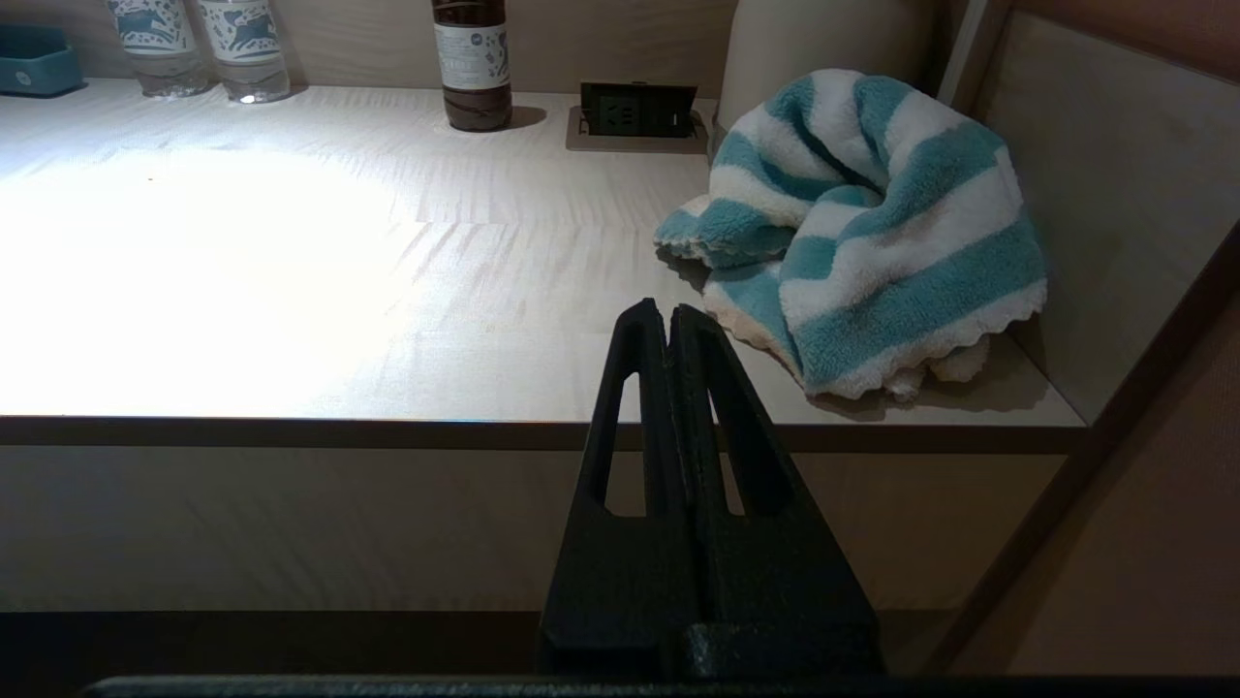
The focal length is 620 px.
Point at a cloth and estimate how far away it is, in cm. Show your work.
Pixel: (858, 234)
Opposite edges: (777, 356), (966, 118)
Span in pixels = sqrt((966 - 777)^2 + (356 - 118)^2) = 304 px
True span ≈ 14.9 cm
Distance from the camera = focal length * true span / span in pixels = 620 * 14.9 / 304 = 30.4 cm
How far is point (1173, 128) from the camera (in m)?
0.26
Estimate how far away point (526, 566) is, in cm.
35.8
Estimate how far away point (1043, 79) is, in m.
0.33
